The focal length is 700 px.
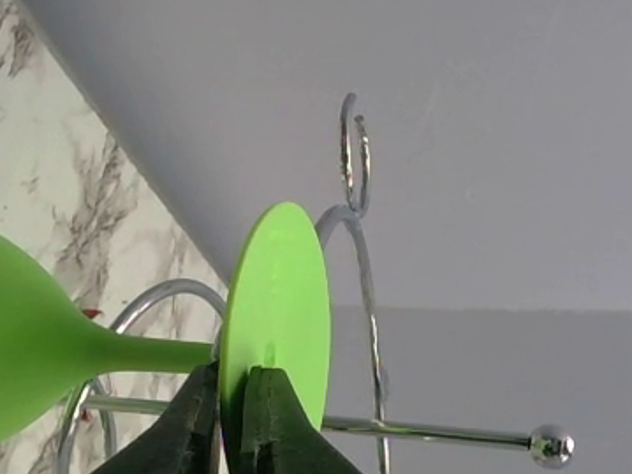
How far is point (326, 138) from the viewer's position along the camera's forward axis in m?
0.568

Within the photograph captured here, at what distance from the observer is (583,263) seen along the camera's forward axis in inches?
27.42

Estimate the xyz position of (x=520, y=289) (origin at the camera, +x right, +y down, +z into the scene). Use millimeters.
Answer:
(219, 58, 762)

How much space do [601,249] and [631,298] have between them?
113mm

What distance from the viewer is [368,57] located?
485 millimetres

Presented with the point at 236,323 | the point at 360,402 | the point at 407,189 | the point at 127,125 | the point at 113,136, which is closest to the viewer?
the point at 236,323

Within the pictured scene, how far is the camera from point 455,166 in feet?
1.912

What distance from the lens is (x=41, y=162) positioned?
17.50 inches

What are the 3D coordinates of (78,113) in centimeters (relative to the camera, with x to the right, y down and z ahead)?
(-16.8, -8.7, 48.5)

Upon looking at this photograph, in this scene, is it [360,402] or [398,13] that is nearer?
[398,13]

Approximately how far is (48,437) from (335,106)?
0.315 meters

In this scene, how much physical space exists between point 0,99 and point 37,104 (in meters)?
0.034

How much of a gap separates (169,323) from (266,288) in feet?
1.594

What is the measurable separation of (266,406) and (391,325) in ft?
2.400

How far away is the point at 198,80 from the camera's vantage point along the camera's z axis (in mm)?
524

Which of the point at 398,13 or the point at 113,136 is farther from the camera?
the point at 113,136

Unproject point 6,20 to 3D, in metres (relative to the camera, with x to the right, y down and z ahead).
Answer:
(-0.187, -0.131, 0.415)

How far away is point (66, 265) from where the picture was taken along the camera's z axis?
467mm

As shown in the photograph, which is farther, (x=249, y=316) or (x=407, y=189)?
(x=407, y=189)

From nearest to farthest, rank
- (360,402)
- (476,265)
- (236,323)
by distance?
(236,323) → (476,265) → (360,402)

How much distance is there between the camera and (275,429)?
10.0 centimetres

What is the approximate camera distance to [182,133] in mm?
583

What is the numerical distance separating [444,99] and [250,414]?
43.7 cm
